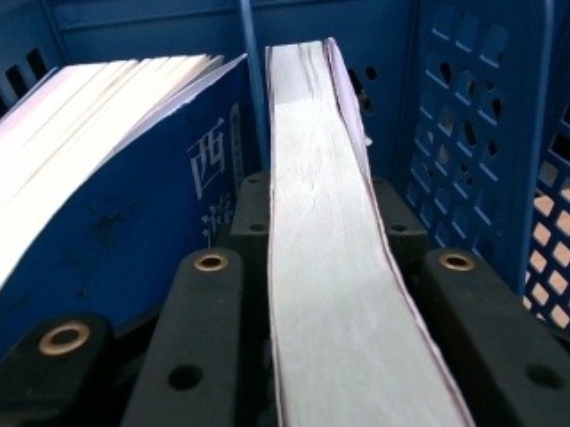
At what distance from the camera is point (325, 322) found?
0.063 metres

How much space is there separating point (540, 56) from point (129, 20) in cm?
15.7

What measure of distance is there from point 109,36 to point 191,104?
80 mm

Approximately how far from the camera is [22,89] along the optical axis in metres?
0.136

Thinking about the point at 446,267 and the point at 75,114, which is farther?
the point at 75,114

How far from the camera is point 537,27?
110 millimetres

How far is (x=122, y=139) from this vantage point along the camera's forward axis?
0.102 meters

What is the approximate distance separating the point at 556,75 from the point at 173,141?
203mm

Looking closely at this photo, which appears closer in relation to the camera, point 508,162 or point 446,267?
point 446,267

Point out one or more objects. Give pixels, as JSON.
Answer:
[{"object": "thin white-edged book", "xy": [328, 267]}]

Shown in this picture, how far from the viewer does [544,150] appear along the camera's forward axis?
0.221 metres

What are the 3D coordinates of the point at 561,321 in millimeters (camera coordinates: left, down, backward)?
(-174, 68, -240)

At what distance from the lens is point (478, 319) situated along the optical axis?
6.1 cm

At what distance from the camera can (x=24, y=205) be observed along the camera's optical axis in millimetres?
82

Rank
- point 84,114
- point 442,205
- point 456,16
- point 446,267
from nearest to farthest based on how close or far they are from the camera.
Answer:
1. point 446,267
2. point 84,114
3. point 456,16
4. point 442,205

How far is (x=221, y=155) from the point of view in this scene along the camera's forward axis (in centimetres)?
15.4

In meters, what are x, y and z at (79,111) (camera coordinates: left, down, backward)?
(0.064, -0.032, -0.120)

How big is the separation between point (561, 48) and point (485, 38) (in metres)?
0.096
